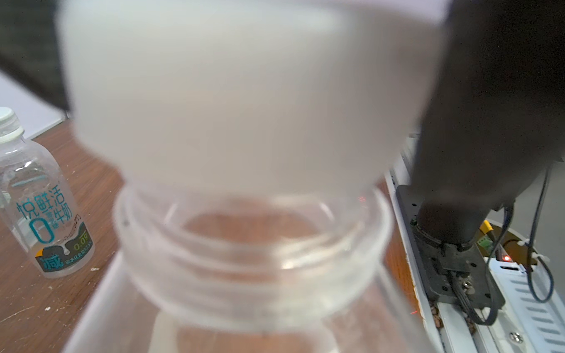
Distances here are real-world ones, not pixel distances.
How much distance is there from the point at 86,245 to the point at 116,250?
0.033m

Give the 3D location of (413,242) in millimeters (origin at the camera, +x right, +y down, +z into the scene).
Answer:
(152, 76, 353)

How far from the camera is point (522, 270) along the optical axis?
1.126 ft

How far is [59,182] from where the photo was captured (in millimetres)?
245

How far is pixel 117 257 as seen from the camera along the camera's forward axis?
296 mm

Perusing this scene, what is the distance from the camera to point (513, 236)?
0.385 m

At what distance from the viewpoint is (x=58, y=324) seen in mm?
226

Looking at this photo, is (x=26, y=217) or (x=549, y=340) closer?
(x=26, y=217)

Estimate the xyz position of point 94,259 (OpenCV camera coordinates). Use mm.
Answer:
(-224, 91, 293)

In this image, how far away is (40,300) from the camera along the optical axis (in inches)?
9.61

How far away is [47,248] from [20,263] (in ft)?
0.253

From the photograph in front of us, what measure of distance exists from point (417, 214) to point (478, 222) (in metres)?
0.061

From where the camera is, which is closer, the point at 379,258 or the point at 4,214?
the point at 4,214

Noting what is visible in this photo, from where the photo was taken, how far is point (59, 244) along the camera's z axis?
9.96 inches

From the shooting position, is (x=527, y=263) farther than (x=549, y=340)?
Yes

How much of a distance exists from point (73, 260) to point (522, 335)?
0.456 metres

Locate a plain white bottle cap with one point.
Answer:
[246, 74]

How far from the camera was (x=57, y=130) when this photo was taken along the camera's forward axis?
566mm
